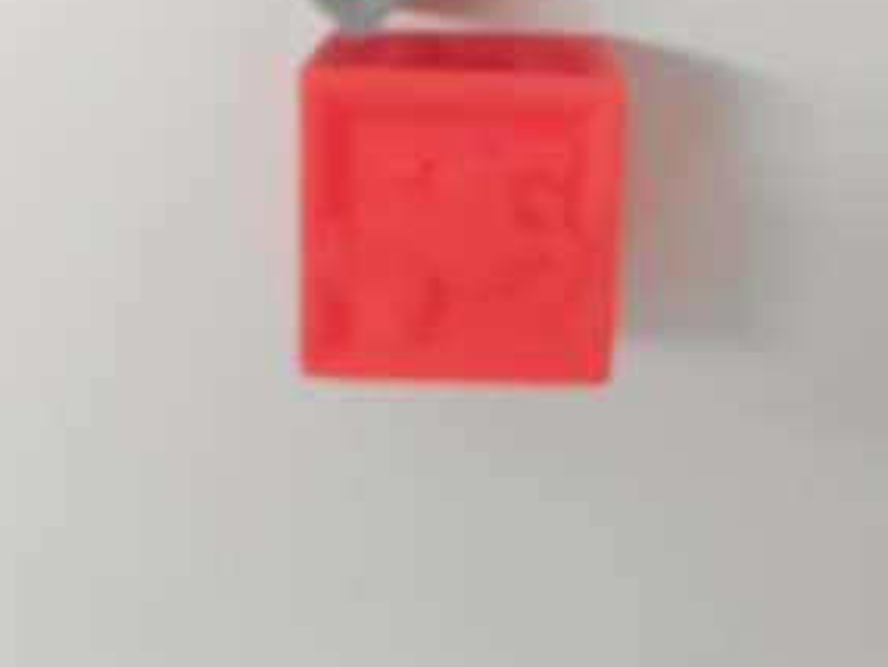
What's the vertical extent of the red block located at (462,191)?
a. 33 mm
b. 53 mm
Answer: b
